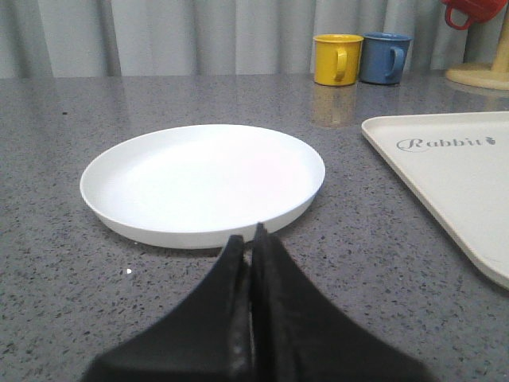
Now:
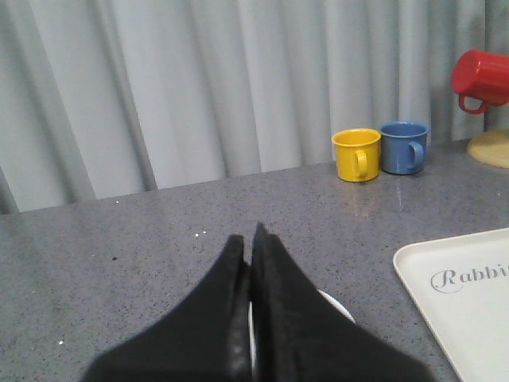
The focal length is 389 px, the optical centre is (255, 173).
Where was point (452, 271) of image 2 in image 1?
[420, 140]
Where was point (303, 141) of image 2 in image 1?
[283, 47]
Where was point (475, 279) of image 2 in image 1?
[441, 145]
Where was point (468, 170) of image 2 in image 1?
[443, 86]
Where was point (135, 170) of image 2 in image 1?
[100, 51]
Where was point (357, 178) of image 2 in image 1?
[333, 81]
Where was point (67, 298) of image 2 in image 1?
[7, 135]
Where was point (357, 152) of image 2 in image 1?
[338, 49]
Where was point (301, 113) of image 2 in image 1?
[285, 15]
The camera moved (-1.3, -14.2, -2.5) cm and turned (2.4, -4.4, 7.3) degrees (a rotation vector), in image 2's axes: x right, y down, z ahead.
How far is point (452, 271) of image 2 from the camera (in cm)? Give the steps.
Same point in image 1: (420, 140)
Lens distortion: small
Without the rotation = (420, 140) rotated by (-2.4, 4.4, -7.3) degrees = (451, 132)
Shift in y = 132 - 271 = -139 px
Pixels from centre = 132 - 173 = -41 px
Depth = (focal length × move down - pixels from centre × move ahead) / shift = (389 × (-14.2) - (-41) × (-2.5)) / (-139) = (-5523.8 - 102.5) / (-139) = -5626.3 / (-139) = 40.5 cm
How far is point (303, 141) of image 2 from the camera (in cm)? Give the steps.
Same point in image 1: (283, 47)
Lens distortion: small
Without the rotation = (283, 47) rotated by (-2.4, 4.4, -7.3) degrees = (297, 60)
Shift in y = 60 - 141 = -81 px
Pixels from centre = 60 - 173 = -113 px
Depth = (focal length × move down - pixels from centre × move ahead) / shift = (389 × (-14.2) - (-113) × (-2.5)) / (-81) = (-5523.8 - 282.5) / (-81) = -5806.3 / (-81) = 71.7 cm
